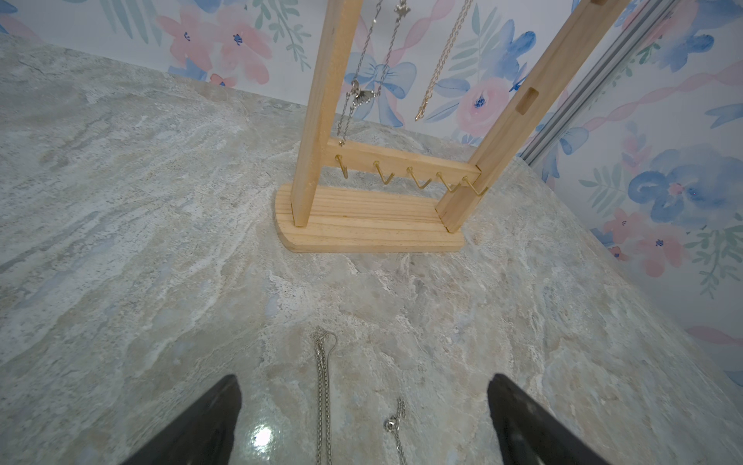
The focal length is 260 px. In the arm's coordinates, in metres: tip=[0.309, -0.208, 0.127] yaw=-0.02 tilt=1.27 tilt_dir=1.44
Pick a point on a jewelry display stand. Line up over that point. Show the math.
Jewelry display stand: pixel (326, 218)
Going straight down, the gripper lands at: (306, 442)
Offset right in the image: about -0.012 m, after correcting for the viewing angle (in raw pixels, the point is right of the landing spot)
Offset up in the image: about 0.186 m
Image right, in the arm's axes = (cos(yaw), sin(yaw)) = (cos(-0.02), sin(-0.02)) = (1.000, -0.020)
Image up, in the arm's axes = (-sin(yaw), cos(yaw)) = (0.020, 1.000)
Move = offset right * image right + offset up * image up = -0.012 * (1.000, -0.020) + 0.186 * (0.020, 1.000) = (-0.008, 0.186) m
New position = tip + move = (0.309, -0.208) + (-0.008, 0.186) = (0.301, -0.022) m
Length of the move = sqrt((-0.008)^2 + 0.186^2) = 0.186 m
Lined up before moving (within 0.02 m)? 0.186 >= 0.02, so no
